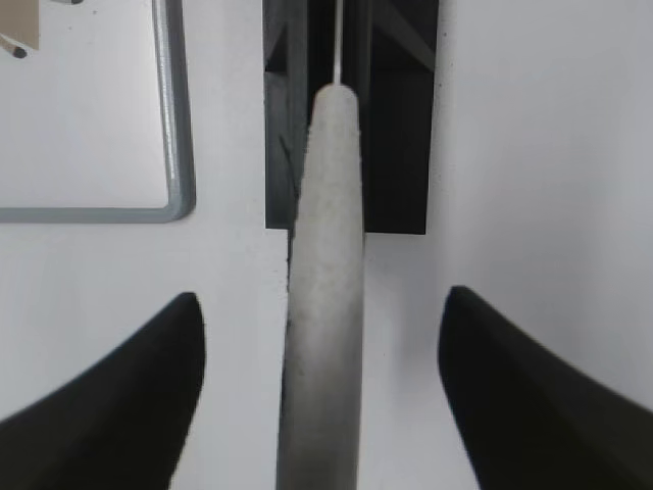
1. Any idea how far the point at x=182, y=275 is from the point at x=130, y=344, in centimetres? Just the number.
17.4
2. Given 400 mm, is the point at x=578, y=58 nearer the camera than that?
yes
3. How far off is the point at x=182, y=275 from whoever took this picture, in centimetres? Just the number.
26.2
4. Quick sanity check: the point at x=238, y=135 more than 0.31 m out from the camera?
no
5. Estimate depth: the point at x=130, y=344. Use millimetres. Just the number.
92
